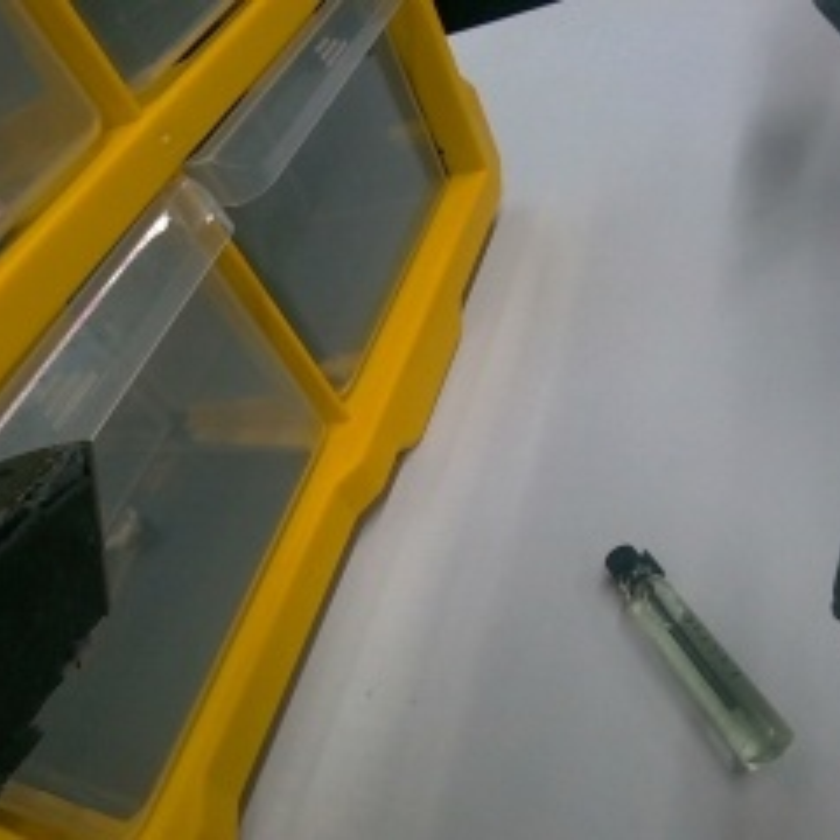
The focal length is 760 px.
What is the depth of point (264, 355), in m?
0.193
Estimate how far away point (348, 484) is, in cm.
20.6
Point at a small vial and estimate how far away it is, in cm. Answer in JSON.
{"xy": [754, 733], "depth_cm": 14.2}
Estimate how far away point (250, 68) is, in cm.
17.9
